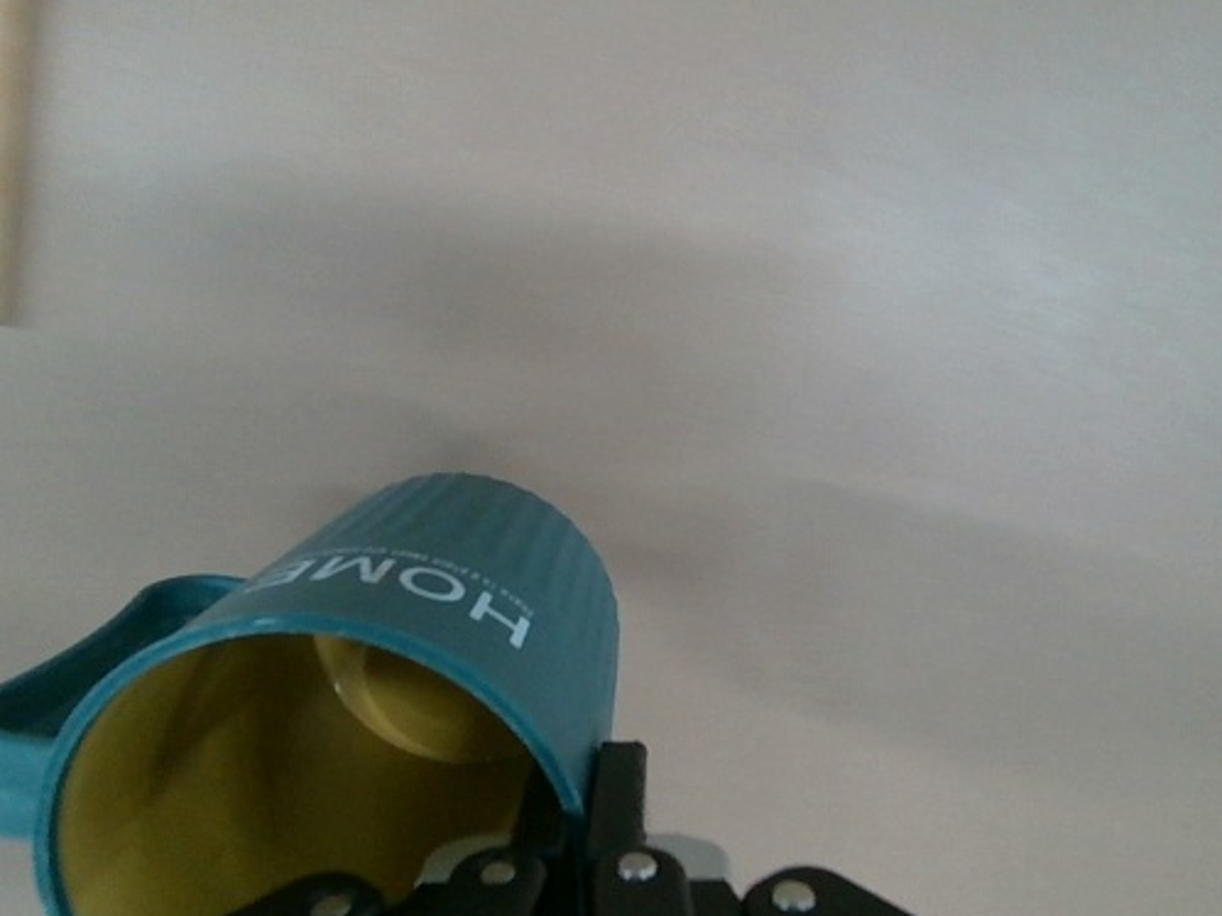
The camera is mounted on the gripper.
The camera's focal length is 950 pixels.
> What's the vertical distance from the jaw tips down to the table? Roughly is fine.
about 17 centimetres
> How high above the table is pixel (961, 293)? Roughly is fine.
about 0 centimetres
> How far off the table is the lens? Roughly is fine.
about 32 centimetres
